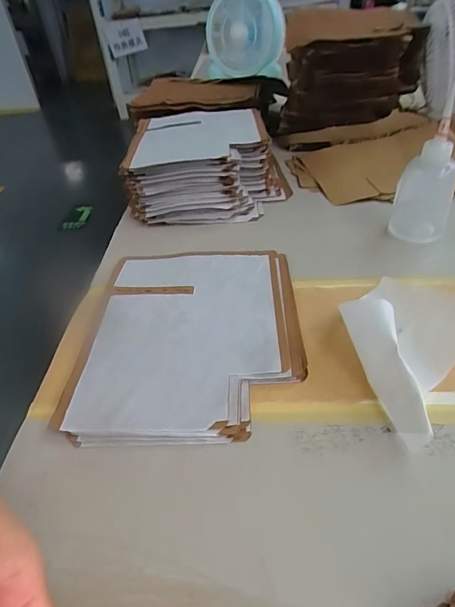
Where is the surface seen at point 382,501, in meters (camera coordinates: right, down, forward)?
(0.105, 0.134, 0.267)

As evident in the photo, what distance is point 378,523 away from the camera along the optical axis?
25.8 cm

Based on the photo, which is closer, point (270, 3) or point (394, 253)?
point (394, 253)

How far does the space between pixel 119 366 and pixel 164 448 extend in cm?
9.3

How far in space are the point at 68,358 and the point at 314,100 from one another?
0.611 meters

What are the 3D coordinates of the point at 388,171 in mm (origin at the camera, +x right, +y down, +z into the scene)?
(297, -243, 729)

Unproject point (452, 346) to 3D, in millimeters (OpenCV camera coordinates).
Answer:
(199, 38, 350)

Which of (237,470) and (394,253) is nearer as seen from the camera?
(237,470)

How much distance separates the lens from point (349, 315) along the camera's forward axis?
1.128 feet

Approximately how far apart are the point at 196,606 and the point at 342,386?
0.192 m

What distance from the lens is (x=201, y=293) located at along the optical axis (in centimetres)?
43.5

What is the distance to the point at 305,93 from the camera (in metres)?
0.703

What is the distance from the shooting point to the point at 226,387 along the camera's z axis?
0.337 m

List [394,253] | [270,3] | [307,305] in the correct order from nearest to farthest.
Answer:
[307,305]
[394,253]
[270,3]

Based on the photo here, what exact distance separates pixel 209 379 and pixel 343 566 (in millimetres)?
164

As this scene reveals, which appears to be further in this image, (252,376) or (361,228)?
(361,228)

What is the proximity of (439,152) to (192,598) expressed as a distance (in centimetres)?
47.6

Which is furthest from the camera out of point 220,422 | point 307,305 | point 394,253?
point 394,253

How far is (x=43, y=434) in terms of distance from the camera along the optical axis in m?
0.317

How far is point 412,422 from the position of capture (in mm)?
287

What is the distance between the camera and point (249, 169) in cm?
58.2

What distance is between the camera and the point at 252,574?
9.48 inches

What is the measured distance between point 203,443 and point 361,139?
63.4 centimetres
